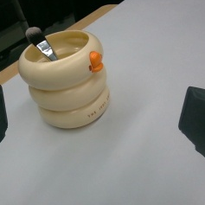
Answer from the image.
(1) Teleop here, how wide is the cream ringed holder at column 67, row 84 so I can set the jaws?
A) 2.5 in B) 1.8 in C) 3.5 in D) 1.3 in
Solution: C
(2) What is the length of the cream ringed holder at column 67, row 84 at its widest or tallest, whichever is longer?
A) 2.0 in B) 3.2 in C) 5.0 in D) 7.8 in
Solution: C
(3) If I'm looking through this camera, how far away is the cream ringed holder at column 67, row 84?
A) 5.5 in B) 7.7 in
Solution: B
